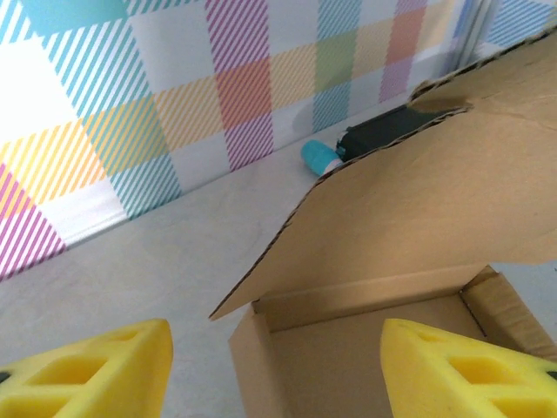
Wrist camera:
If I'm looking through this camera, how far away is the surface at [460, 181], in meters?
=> 0.14 meters
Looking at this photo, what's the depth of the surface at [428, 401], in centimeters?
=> 7 centimeters
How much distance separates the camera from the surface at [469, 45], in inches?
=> 29 inches
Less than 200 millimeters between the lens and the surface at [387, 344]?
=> Yes
